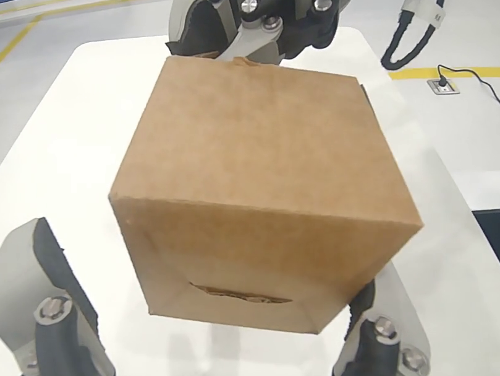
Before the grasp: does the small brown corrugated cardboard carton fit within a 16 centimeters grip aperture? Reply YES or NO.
YES.
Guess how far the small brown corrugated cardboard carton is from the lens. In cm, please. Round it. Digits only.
7
